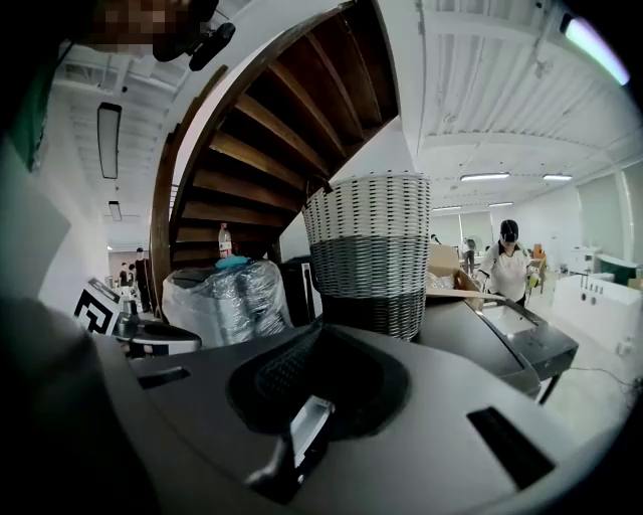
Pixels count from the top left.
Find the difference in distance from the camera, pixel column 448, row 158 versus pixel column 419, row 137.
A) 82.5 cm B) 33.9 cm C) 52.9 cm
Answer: C
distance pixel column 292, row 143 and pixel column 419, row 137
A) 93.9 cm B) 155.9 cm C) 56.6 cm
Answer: B
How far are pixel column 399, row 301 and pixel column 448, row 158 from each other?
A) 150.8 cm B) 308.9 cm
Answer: B
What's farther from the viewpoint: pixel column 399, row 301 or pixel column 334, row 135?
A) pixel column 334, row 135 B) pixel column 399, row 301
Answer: A
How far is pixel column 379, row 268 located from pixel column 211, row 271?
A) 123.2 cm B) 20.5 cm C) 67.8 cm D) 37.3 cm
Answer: C
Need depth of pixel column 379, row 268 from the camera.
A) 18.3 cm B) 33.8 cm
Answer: B
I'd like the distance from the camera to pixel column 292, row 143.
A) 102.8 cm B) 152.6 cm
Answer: A
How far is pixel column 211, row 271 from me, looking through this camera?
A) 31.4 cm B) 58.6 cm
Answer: B
